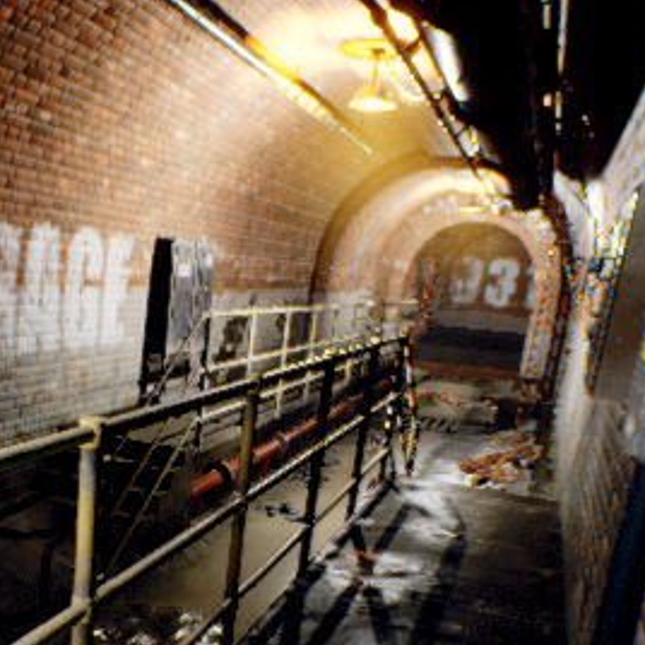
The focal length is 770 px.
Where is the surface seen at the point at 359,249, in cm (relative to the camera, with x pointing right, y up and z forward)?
(69, 150, 1870)

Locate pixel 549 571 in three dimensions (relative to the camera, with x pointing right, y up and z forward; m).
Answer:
(1.39, -1.57, 4.93)

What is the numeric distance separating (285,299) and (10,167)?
317 inches

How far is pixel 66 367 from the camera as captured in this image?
24.3ft

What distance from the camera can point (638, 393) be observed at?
1.63 meters

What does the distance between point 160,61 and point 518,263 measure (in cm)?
2977

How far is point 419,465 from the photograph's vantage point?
12.0m

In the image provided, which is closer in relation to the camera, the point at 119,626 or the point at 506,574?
the point at 506,574

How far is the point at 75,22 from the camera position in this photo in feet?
19.5

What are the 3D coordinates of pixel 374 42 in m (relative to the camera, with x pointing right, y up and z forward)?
(0.37, 2.47, 8.07)

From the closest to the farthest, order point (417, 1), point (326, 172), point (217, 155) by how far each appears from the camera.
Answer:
point (417, 1)
point (217, 155)
point (326, 172)

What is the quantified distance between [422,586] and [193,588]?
2532 mm

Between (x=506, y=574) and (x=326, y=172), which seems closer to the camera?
(x=506, y=574)

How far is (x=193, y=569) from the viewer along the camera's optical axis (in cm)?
659

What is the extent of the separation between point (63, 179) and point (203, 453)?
2.85 meters

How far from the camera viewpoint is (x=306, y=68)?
9032 millimetres

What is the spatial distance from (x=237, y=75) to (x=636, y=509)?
707 cm

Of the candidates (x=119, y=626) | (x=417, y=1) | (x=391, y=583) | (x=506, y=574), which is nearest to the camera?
(x=417, y=1)

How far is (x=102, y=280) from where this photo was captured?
790 cm

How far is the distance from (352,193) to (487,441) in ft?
17.0

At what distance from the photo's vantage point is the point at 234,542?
3.14 meters

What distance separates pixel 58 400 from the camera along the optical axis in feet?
24.0
